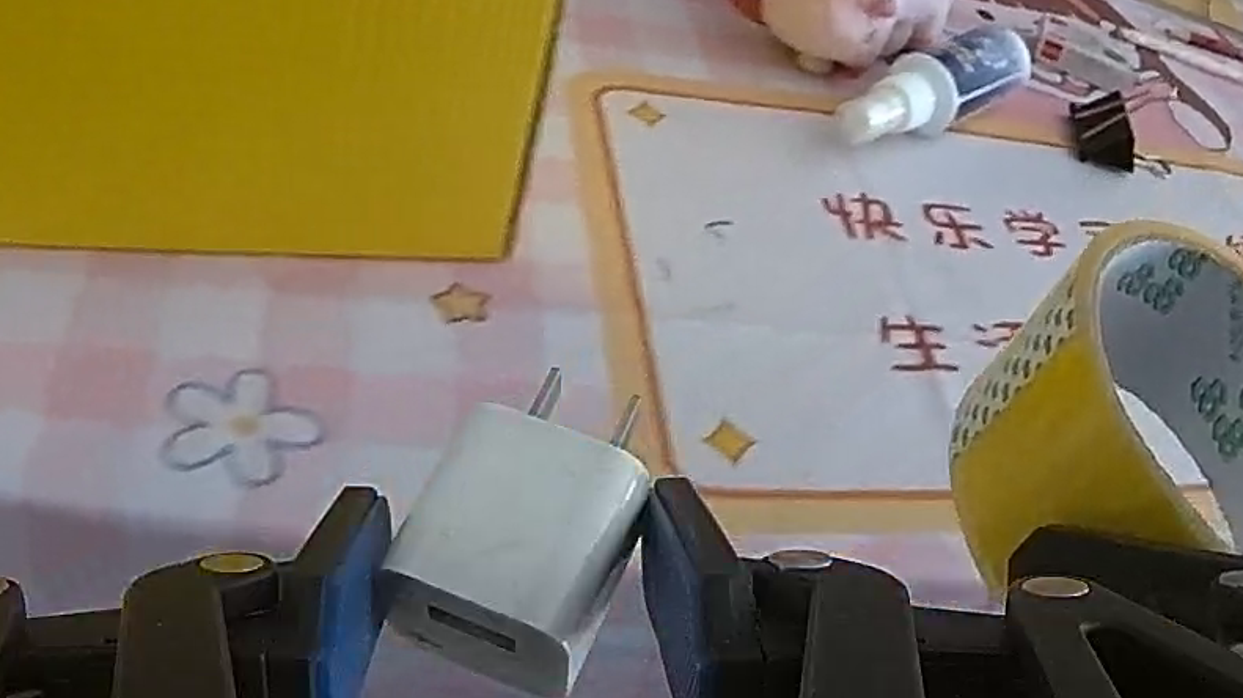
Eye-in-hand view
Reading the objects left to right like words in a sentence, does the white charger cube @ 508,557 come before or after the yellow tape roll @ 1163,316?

before

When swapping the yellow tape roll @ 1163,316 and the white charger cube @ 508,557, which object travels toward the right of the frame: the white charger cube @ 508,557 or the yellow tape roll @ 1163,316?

the white charger cube

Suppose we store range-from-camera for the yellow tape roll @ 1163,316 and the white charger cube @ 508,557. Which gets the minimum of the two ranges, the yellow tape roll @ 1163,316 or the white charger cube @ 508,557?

the white charger cube

